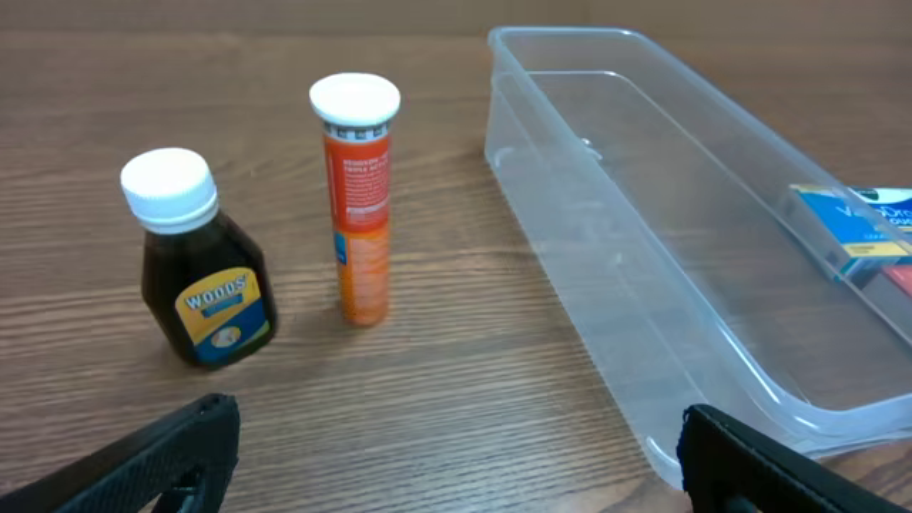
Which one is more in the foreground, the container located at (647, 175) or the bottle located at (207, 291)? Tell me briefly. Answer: Closer: the bottle
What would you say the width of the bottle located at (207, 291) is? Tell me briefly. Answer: Maybe 0.045 meters.
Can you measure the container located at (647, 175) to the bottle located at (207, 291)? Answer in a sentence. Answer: That's roughly 0.333 meters.
